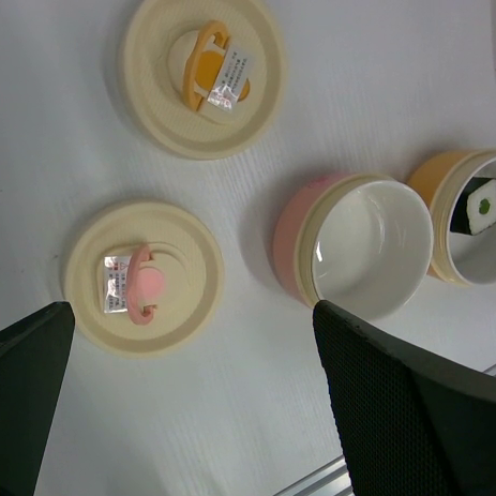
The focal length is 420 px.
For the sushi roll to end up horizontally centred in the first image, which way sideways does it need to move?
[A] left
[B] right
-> A
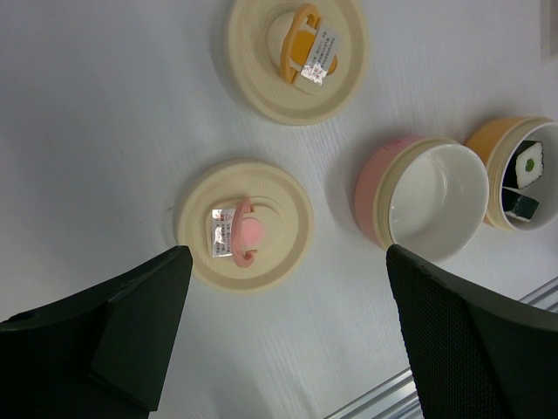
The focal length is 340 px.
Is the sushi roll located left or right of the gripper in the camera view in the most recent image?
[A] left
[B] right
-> B
